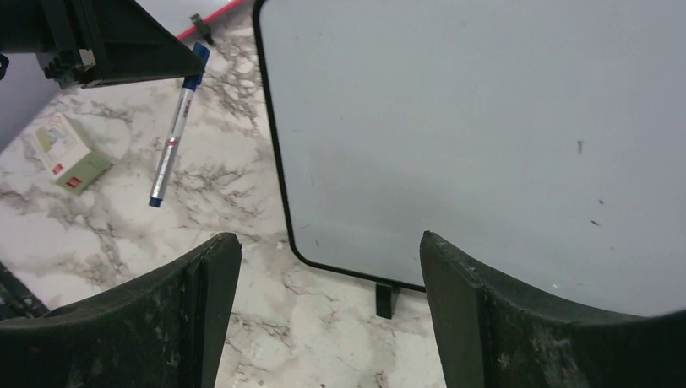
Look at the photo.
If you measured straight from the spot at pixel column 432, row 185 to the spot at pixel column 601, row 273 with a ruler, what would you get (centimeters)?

11.4 cm.

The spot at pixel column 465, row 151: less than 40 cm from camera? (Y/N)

Y.

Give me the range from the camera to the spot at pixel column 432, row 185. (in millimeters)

233 mm.

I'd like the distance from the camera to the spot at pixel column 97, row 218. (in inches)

16.8 in.

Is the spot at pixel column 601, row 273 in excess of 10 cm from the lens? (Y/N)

Y.

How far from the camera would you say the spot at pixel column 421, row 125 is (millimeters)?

215 mm.

